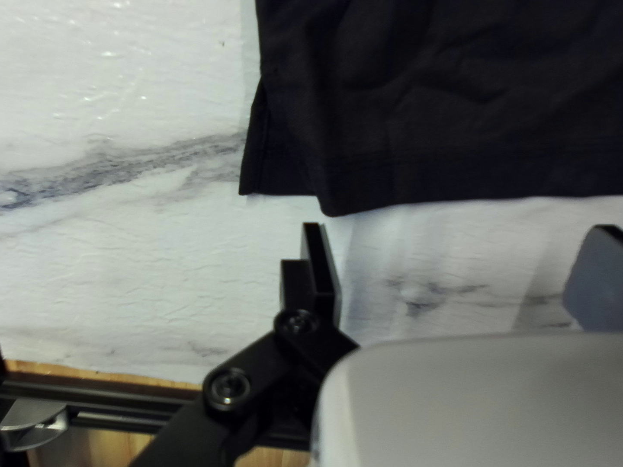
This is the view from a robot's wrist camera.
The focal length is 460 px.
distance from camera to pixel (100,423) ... 26 centimetres
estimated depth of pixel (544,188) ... 21 centimetres
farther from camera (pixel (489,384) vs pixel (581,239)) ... Pixel (581,239)
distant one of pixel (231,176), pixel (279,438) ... Pixel (279,438)
